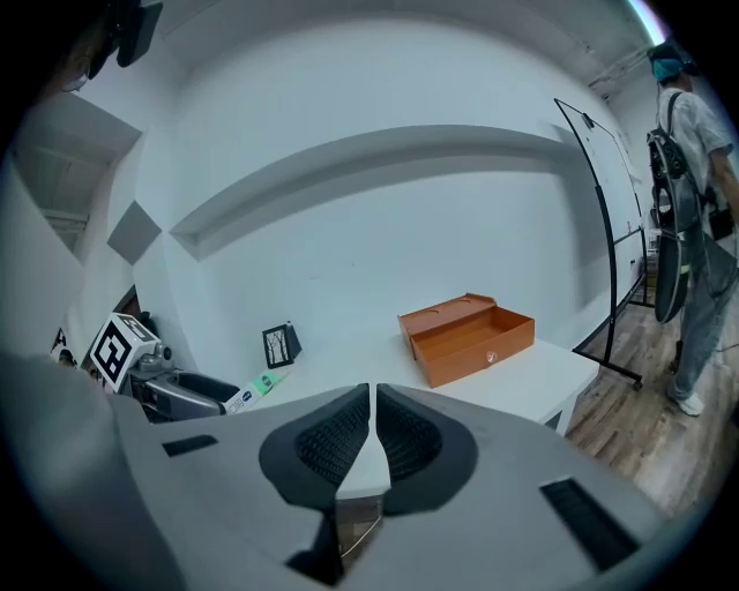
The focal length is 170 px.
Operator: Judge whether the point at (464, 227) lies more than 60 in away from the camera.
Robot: No.
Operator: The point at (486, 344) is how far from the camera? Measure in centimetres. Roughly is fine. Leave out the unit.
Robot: 26
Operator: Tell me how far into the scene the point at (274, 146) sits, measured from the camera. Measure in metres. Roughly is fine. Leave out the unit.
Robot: 0.41
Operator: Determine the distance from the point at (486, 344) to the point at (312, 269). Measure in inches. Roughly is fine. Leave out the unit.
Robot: 22
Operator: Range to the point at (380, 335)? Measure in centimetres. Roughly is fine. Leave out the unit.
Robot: 65
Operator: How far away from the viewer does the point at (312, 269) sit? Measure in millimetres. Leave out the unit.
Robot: 604
